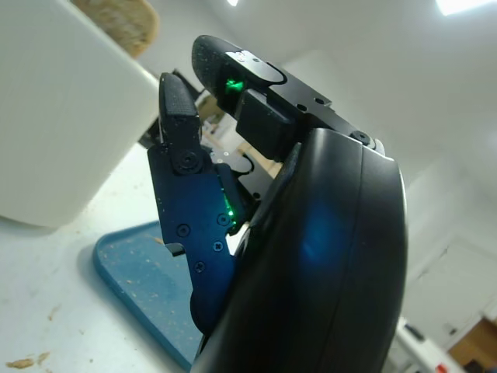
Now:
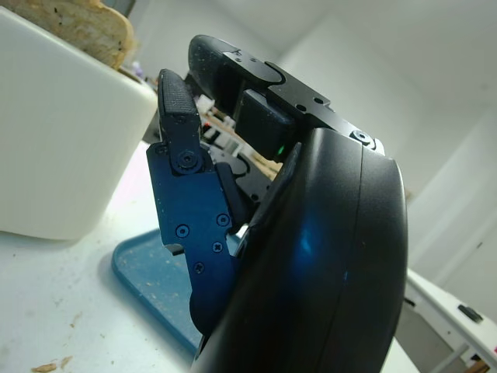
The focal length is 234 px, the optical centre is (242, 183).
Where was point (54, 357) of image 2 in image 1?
[31, 351]
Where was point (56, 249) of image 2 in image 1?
[33, 235]
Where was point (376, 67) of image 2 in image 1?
[351, 98]
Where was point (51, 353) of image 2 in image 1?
[27, 348]
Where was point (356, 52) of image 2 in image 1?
[335, 81]
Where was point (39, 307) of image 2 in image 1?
[14, 296]
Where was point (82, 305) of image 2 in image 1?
[60, 298]
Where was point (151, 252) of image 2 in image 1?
[131, 249]
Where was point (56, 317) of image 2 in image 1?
[32, 308]
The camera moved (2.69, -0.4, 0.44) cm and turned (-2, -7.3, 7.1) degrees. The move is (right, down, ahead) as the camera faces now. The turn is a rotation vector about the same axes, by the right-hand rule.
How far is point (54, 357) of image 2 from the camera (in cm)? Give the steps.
Match in image 1: (31, 351)
Lens distortion: too large to triangulate
Estimated depth ≈ 14.7 cm
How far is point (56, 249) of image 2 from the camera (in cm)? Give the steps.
Match in image 1: (33, 235)
Lens distortion: small
Without the rotation = (33, 235) rotated by (2, 7.3, -7.1) degrees = (89, 243)
Disparity in x = 89 − 56 = 33 px
Pixels from centre = 89 − 242 = -153 px
Depth = (focal length × move right − pixels from centre × move ahead) ÷ disparity = (234 × 2.69 − (-153) × 0.44) ÷ 33 = (629.46 − (-67.32)) ÷ 33 = 696.78 ÷ 33 = 21.1 cm
